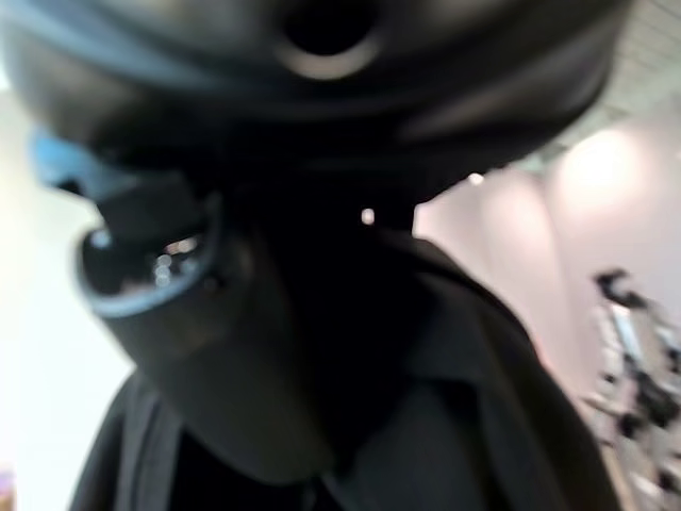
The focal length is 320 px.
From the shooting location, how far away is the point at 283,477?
0.075 m

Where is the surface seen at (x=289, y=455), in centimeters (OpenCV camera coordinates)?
(-1.1, 4.2, 7.1)

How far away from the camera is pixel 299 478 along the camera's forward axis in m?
0.075

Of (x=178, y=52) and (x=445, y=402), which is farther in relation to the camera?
(x=445, y=402)

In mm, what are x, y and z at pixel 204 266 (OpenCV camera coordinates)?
(-22, 0, 53)

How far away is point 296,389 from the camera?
66 mm

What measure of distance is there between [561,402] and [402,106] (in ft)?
0.243

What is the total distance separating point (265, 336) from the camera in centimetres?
6.1

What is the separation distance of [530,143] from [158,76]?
65mm

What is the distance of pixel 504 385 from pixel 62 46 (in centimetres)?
9.5

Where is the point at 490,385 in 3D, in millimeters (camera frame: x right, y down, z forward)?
(31, 24, 66)

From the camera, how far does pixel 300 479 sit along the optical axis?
0.076m

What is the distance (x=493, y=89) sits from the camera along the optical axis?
0.052 metres

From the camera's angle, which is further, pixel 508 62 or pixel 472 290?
pixel 472 290

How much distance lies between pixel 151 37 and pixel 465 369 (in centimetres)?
7.7

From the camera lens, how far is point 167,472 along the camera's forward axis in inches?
2.89

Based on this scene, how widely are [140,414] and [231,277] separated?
51 mm

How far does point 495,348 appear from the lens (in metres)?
0.073

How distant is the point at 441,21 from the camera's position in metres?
0.044

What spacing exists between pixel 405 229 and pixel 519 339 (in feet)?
0.133
